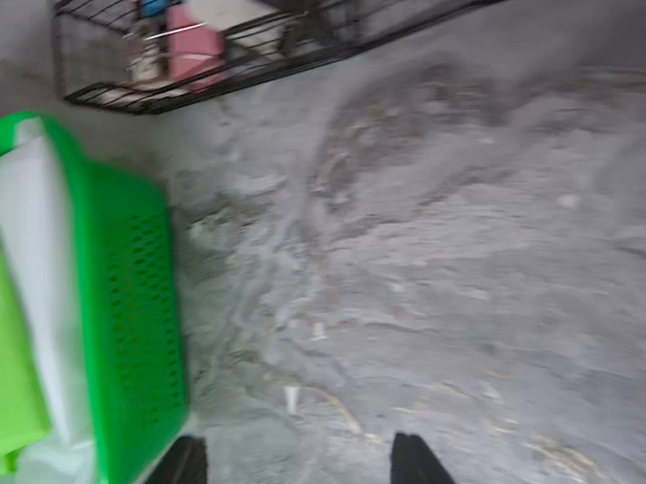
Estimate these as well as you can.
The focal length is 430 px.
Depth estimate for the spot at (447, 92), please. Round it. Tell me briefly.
Somewhere near 9 inches.
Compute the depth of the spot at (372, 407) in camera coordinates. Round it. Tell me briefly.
11 inches.
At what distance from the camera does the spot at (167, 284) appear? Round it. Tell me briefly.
It's about 13 inches away.
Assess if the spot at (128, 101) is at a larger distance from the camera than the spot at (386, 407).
yes
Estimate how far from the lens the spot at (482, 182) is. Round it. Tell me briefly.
I'd say 9 inches.
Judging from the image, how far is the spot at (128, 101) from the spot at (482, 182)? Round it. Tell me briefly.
About 10 inches apart.
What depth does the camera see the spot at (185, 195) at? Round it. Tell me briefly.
It's 13 inches away.
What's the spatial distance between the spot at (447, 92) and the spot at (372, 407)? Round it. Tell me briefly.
7 inches
